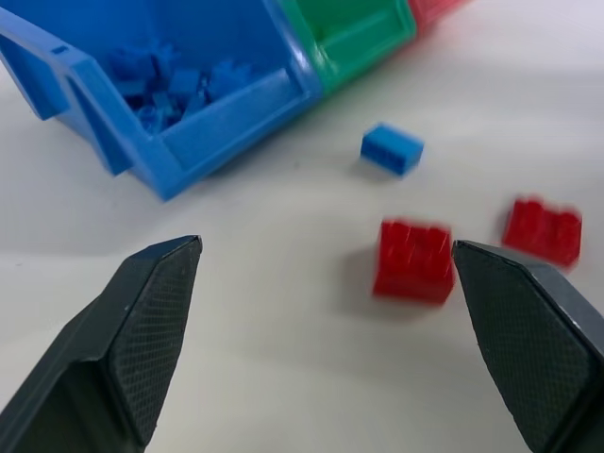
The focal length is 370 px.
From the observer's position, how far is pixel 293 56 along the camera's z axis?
22.4 centimetres

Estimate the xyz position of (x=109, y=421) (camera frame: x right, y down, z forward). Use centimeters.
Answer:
(-3.2, 3.2, 6.1)

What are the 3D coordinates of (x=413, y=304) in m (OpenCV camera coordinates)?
(0.047, 0.032, 0.157)

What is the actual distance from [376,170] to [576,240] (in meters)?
0.105

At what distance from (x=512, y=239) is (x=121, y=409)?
178 millimetres

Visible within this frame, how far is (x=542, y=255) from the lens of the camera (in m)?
0.173

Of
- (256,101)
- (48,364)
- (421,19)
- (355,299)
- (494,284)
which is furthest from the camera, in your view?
(421,19)

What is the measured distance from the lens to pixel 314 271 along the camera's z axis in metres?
0.172

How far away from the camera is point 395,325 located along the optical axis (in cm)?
15.1

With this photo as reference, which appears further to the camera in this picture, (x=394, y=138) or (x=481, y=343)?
(x=394, y=138)

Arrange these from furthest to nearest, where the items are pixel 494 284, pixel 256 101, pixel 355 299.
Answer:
pixel 256 101 → pixel 355 299 → pixel 494 284

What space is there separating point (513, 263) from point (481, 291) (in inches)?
0.55

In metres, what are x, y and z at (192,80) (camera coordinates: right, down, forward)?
(-0.076, -0.103, 0.259)

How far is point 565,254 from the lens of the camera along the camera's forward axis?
0.170 meters

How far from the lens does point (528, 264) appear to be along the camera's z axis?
7.5 cm

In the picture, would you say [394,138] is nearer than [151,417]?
No

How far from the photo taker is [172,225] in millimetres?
194

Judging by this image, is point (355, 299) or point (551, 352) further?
point (355, 299)

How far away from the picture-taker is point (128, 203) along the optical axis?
0.207 metres

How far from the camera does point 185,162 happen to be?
0.191 meters

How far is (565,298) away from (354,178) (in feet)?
0.509

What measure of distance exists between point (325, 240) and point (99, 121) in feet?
0.424

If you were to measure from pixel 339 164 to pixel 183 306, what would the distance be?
0.155 meters
